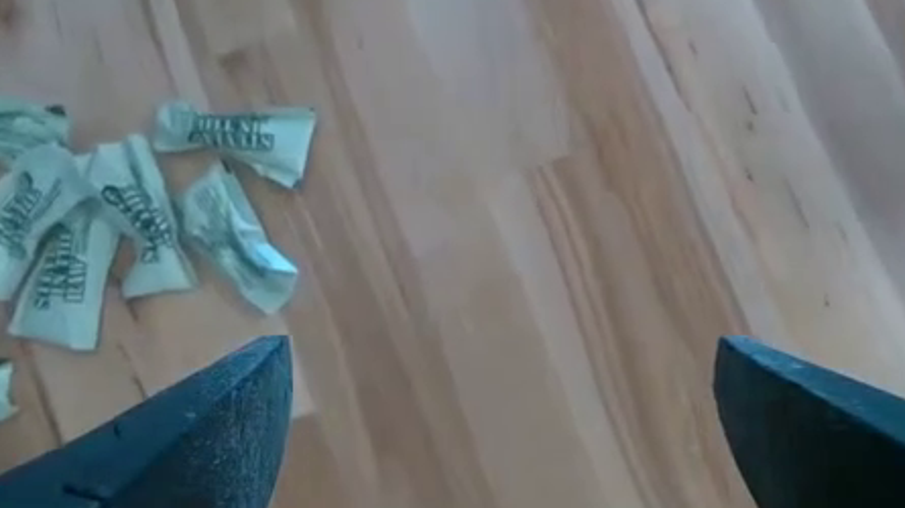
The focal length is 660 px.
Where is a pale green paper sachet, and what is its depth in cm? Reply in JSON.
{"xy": [220, 222], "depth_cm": 24.5}
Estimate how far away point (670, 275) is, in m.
0.255
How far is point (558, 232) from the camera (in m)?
0.256
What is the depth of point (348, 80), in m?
0.262
